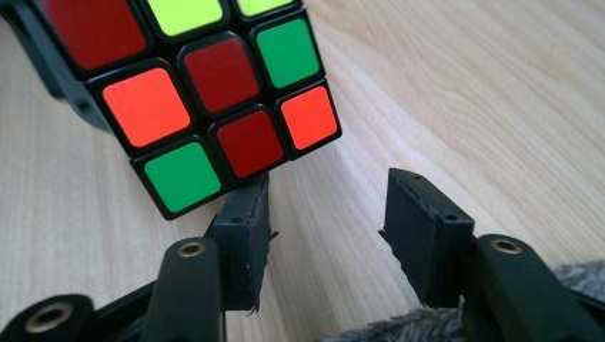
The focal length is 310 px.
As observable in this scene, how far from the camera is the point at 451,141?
0.167 meters

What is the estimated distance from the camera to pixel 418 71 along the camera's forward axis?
0.195 m

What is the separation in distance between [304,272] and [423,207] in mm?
66

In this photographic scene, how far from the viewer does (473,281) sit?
6.8cm

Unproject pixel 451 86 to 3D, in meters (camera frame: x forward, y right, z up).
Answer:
(0.190, 0.092, 0.052)

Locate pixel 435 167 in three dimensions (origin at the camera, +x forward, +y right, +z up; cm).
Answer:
(15.8, 6.8, 0.2)

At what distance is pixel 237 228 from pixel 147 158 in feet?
0.127

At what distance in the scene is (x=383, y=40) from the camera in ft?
0.685

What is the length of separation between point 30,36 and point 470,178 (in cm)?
17.9

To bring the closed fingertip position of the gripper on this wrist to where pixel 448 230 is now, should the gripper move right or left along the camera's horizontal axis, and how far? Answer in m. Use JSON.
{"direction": "right", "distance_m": 0.024}

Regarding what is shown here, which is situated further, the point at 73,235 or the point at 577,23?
the point at 577,23

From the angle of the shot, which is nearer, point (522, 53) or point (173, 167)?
point (173, 167)

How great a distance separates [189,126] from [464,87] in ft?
0.559

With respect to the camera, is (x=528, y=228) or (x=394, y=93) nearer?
(x=528, y=228)

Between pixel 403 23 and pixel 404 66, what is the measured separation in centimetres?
4.6

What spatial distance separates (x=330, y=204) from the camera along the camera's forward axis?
14.3 cm

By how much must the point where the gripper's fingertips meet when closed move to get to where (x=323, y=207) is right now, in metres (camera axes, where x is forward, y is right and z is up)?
(0.030, 0.001, -0.010)

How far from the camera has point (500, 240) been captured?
0.067 meters

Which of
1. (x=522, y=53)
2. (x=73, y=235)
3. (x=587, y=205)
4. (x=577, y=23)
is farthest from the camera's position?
(x=577, y=23)

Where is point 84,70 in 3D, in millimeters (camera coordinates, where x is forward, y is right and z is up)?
(75, -53, 24)

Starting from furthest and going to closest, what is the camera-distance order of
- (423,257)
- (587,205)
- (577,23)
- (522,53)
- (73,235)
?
(577,23) > (522,53) > (587,205) > (73,235) > (423,257)

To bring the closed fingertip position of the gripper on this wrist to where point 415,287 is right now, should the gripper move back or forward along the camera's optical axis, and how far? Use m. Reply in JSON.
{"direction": "back", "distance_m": 0.032}

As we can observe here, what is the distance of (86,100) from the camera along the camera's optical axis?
89mm

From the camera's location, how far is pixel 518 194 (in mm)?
152

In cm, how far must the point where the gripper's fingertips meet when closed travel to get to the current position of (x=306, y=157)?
4.7

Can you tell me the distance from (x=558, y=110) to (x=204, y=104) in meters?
0.206

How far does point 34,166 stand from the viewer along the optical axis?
5.69 inches
